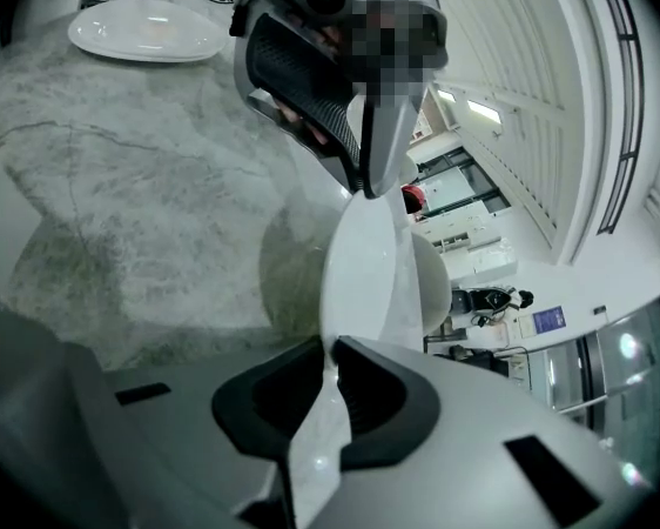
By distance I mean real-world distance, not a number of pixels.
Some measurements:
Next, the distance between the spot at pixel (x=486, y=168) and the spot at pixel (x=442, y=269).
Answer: 4.870 m.
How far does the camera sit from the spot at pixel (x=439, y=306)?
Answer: 0.385 m.
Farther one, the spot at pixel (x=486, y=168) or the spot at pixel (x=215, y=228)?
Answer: The spot at pixel (x=486, y=168).
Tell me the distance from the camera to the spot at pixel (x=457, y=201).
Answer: 3.411 m.
